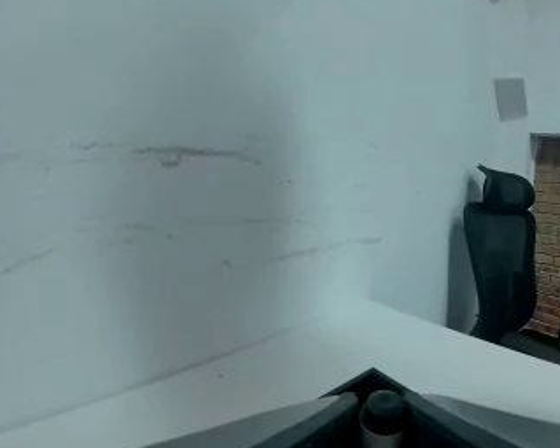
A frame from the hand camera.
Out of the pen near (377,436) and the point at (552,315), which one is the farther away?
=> The point at (552,315).
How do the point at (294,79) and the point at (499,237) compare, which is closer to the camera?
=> The point at (294,79).
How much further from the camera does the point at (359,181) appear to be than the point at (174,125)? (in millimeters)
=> About 176mm.
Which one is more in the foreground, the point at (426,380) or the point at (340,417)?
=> The point at (340,417).
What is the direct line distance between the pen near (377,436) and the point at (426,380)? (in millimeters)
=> About 263mm.
